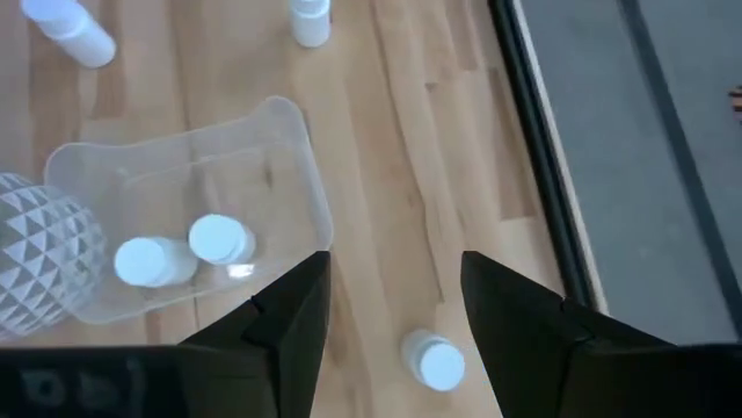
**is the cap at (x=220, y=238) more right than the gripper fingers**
no

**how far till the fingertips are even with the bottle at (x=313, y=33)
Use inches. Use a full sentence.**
Moving straight along its axis, the tool tip reaches the level of the bottle at (x=313, y=33) after 13.2in.

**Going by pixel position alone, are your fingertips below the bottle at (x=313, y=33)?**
Yes.

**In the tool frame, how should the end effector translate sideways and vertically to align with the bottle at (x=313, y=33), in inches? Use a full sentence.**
The alignment correction needed for the bottle at (x=313, y=33) in the gripper's own frame is 2.7in to the left and 3.5in up.

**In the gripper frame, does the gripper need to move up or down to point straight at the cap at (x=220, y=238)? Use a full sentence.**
In the tool frame, pointing straight at the cap at (x=220, y=238) requires the gripper to move down.

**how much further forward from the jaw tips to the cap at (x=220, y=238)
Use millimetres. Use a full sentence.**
The fingertips would come level with the cap at (x=220, y=238) after a forward move of 170mm.

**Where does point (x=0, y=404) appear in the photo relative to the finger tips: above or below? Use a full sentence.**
In the photo, point (x=0, y=404) is below the finger tips.

